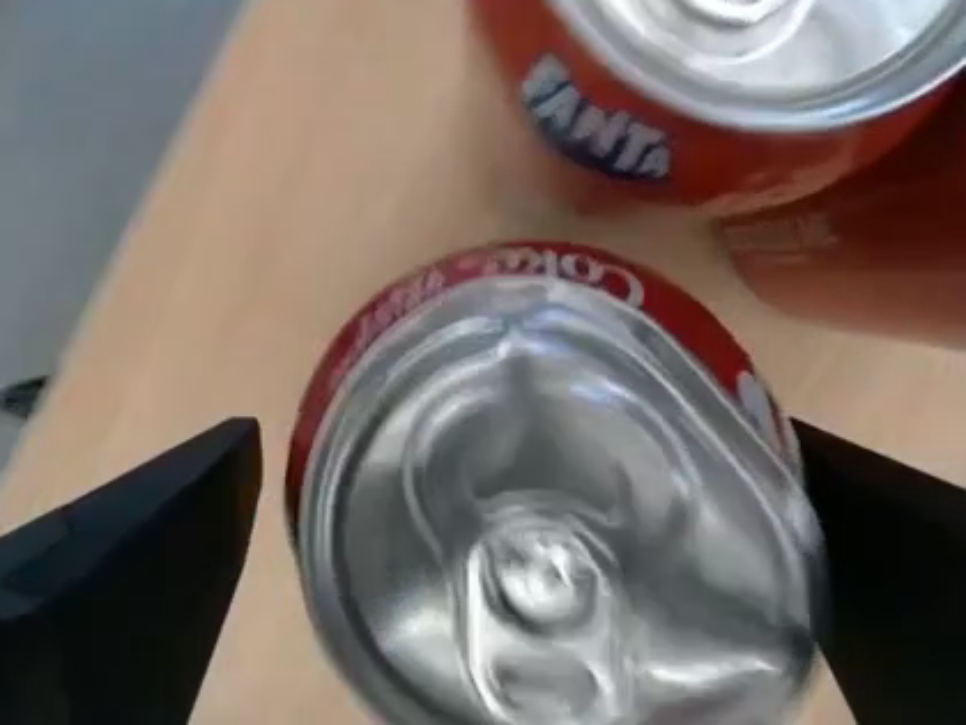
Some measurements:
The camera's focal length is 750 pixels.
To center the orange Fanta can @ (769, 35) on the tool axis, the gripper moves 2.5 cm to the right and 5.7 cm up.
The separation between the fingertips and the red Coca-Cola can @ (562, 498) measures 3.4 cm.
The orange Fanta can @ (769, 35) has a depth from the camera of 7.6 cm.
